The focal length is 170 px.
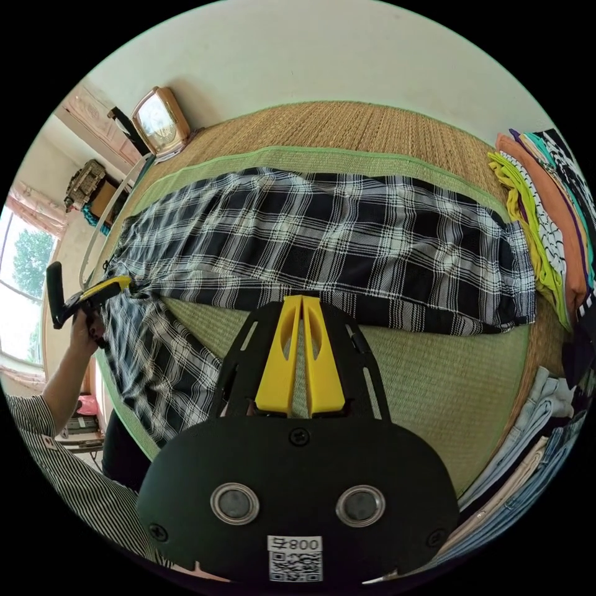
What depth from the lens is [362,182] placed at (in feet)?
0.556

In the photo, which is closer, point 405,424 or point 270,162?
point 405,424

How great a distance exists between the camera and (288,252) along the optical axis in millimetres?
175

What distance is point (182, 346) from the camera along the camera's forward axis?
18.5 centimetres

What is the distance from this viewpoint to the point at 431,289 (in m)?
0.130

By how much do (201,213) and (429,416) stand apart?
0.384 metres

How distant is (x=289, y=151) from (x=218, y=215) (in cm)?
15.3

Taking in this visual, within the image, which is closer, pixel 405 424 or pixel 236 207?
pixel 405 424

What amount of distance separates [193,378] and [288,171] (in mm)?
292

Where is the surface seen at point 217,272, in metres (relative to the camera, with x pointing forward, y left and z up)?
(0.194, 0.100, 0.038)

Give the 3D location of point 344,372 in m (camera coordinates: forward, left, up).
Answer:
(0.070, -0.019, -0.029)

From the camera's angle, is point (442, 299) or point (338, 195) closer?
point (442, 299)

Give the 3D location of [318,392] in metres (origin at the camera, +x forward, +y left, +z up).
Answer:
(0.063, -0.007, -0.035)

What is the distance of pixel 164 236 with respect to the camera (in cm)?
24.9

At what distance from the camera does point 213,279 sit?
0.193 m

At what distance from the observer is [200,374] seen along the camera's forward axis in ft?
0.564

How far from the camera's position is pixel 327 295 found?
6.04 inches

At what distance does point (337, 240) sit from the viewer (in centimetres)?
16.4

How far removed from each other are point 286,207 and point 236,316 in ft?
0.450

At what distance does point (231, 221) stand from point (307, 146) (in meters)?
0.173

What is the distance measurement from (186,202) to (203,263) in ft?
0.539
